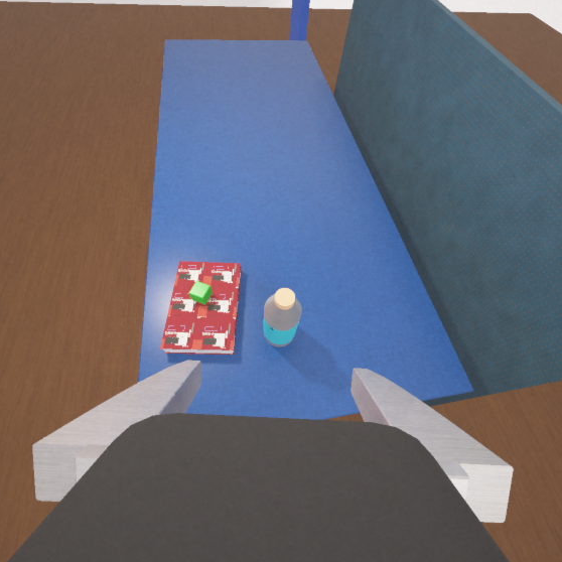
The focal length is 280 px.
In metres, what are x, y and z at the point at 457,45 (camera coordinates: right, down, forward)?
(0.422, -0.560, 0.663)

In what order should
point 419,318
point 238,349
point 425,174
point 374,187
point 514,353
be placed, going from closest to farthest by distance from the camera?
point 238,349 → point 419,318 → point 514,353 → point 374,187 → point 425,174

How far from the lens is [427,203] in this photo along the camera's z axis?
827 mm

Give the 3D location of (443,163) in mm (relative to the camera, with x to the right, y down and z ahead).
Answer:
(438, -314, 748)

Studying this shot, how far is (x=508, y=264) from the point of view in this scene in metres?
0.600

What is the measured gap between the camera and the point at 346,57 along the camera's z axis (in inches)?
48.59

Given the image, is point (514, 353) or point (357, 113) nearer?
point (514, 353)

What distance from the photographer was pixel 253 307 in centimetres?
56.0

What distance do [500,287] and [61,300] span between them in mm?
1769

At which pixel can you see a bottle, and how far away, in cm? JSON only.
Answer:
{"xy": [281, 317], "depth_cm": 42.4}

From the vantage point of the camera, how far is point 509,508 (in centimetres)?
108.4

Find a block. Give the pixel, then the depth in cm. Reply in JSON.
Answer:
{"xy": [200, 292], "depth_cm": 50.5}

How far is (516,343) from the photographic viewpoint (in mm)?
602

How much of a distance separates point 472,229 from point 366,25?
0.928 m

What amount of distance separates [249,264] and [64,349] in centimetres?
119.0

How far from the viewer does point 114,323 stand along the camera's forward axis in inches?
53.11

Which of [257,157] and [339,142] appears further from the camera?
[339,142]

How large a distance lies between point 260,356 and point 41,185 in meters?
2.077

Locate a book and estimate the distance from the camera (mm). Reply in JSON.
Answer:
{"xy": [201, 319], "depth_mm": 509}

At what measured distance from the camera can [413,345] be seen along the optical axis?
541mm
